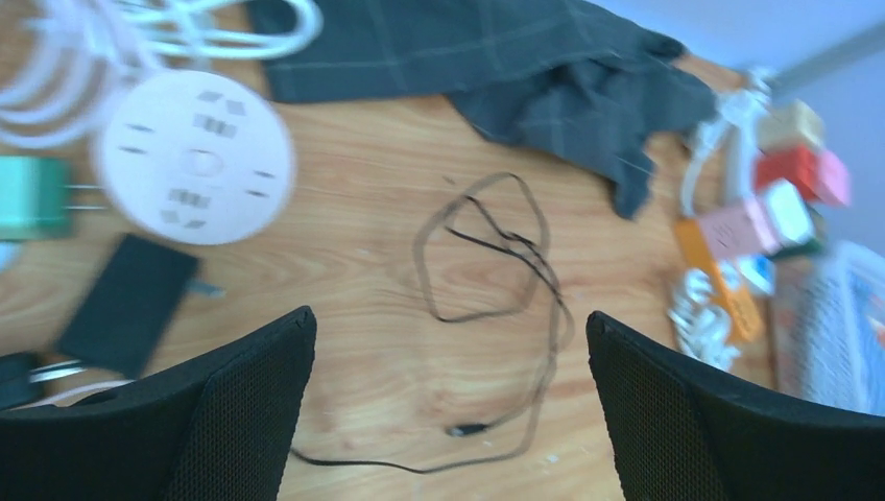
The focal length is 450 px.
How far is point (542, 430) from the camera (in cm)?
39.4
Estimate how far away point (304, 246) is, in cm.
32.7
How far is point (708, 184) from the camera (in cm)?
61.0
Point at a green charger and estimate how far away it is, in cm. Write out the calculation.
Location: (34, 177)
Edges: (52, 158), (52, 238)
Apparent size = 238 − 158 = 80 px
Actual size ≈ 4.4 cm
Depth = focal length × actual size / apparent size = 450 × 4.4 / 80 = 24.8 cm
